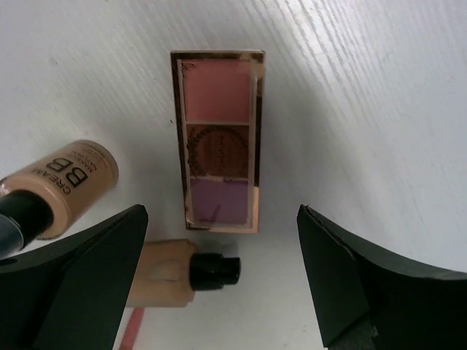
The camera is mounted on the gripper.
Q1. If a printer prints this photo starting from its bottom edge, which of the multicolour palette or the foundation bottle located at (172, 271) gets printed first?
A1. the foundation bottle

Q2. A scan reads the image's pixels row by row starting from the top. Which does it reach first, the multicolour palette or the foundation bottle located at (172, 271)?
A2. the multicolour palette

